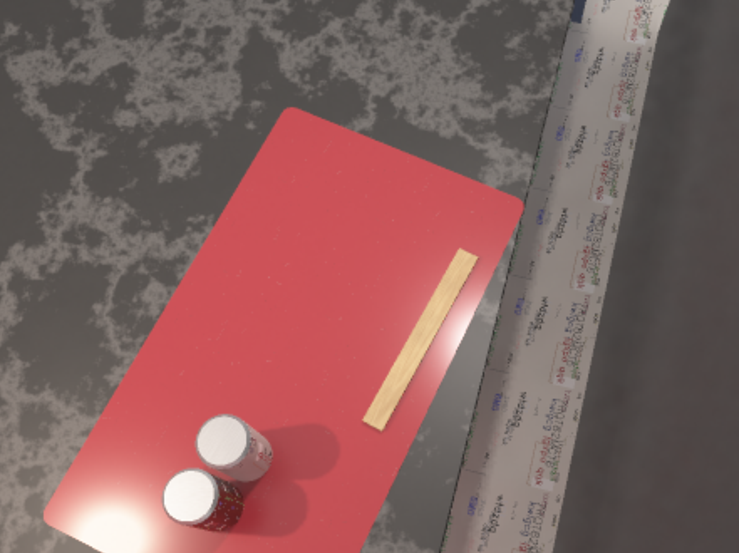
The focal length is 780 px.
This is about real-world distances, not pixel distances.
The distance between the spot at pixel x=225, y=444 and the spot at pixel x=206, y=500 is 6.6 cm.
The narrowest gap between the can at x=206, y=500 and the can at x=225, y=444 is 0.7 cm.
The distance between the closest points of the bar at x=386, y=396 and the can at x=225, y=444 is 12.6 cm.
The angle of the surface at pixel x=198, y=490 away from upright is 90 degrees.
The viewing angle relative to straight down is 23 degrees.
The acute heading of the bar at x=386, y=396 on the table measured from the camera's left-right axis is 60 degrees.
